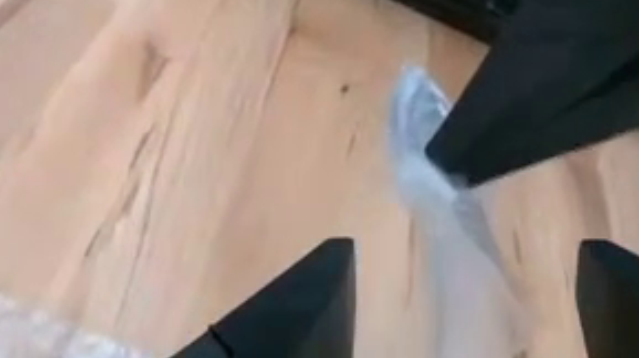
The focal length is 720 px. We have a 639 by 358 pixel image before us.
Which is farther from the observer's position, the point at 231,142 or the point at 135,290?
the point at 231,142

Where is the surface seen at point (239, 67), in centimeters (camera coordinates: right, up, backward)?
(-4.1, 6.0, -39.0)

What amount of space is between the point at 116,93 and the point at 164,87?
0.024 m

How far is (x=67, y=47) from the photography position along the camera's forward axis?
0.353m

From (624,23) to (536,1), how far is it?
0.069 ft

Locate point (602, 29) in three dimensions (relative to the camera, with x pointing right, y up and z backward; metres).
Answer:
(0.059, 0.031, -0.141)

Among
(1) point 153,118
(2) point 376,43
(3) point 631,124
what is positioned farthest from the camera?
(2) point 376,43

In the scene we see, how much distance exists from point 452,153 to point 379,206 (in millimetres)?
215

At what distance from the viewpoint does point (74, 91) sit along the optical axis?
1.109 ft

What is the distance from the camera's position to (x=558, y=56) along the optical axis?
14.4 cm

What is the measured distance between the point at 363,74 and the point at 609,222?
0.581 feet

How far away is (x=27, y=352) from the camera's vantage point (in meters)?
0.257

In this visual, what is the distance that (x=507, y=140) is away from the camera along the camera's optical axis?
5.85 inches

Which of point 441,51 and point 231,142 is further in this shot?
point 441,51

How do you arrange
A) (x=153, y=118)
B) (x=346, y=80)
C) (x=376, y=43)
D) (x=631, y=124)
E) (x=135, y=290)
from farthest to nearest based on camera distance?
(x=376, y=43) → (x=346, y=80) → (x=153, y=118) → (x=135, y=290) → (x=631, y=124)

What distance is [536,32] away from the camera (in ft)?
0.483

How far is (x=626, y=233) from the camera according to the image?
0.429 meters

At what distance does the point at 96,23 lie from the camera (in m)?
0.370

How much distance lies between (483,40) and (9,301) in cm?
35.3

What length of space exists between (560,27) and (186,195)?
213 millimetres

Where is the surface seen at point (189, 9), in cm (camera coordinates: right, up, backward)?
(-7.1, 9.4, -40.4)

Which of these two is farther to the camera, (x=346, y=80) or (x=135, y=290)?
(x=346, y=80)

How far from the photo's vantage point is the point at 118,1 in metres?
0.387
